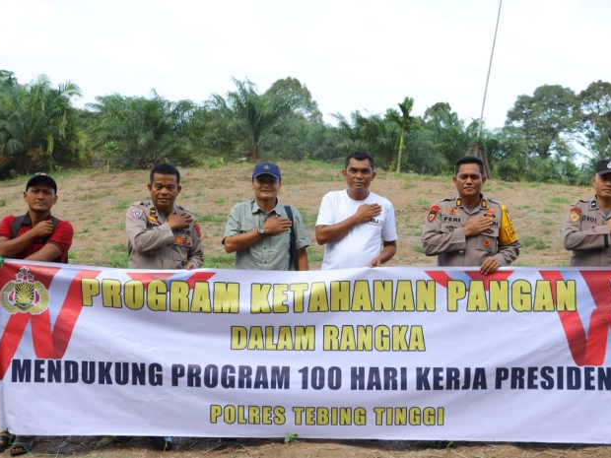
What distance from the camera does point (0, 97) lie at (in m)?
24.4

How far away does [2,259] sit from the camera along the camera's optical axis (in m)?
3.76

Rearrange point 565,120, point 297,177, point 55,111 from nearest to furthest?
point 297,177 → point 55,111 → point 565,120

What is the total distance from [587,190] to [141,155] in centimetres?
1600

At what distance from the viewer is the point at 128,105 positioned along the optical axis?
23.5m

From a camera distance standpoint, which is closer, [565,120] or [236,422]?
[236,422]

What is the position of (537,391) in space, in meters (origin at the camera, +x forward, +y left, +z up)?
(3.65, -1.38, -0.96)

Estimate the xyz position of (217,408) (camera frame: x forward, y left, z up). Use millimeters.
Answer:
(3704, 523, -1065)

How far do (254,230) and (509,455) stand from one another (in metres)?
2.00

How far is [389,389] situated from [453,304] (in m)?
0.64

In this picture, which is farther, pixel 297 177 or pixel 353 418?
pixel 297 177

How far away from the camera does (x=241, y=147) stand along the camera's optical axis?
24.8 meters

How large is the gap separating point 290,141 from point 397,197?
1067 cm

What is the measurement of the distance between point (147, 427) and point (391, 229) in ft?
6.49

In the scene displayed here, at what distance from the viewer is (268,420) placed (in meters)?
3.69

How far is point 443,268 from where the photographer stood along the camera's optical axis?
3.74 m

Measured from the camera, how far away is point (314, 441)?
3.68 meters

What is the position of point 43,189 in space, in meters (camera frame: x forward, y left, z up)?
(3.90, 1.62, 0.24)

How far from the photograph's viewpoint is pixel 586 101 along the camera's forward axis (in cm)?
4551

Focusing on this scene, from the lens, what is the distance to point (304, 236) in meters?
4.10

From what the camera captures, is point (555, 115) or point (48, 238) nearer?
point (48, 238)

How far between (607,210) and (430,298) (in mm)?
1517

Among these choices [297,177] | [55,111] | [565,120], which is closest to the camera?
[297,177]
